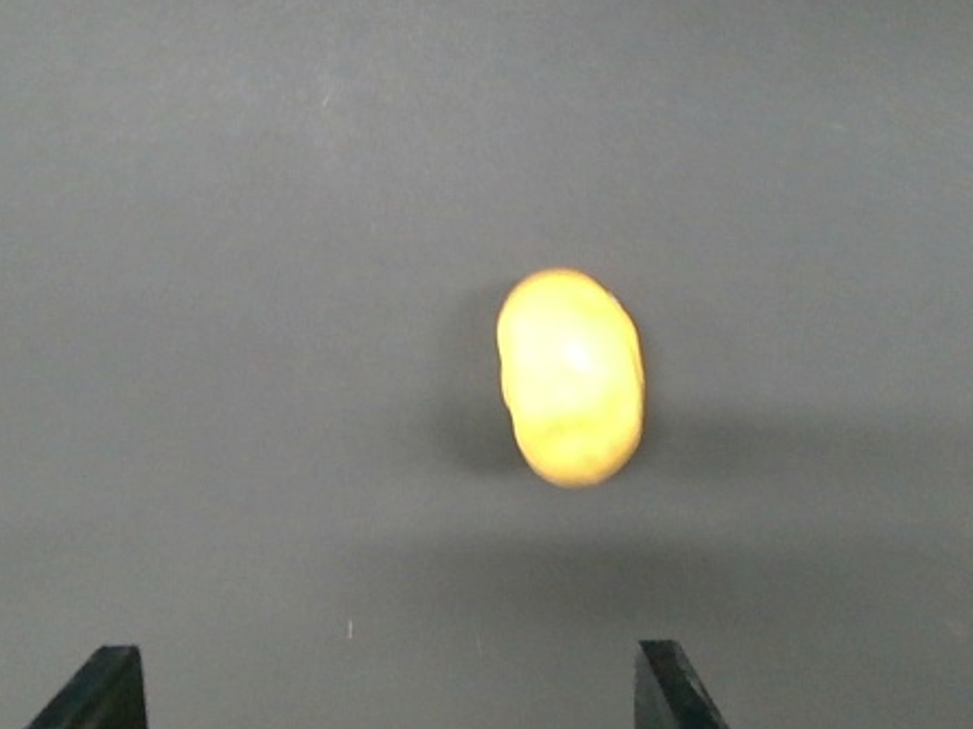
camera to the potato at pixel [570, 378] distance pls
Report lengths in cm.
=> about 35.2 cm
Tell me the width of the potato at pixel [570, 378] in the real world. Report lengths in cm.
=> about 6.3 cm
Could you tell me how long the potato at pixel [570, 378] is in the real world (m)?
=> about 0.096 m
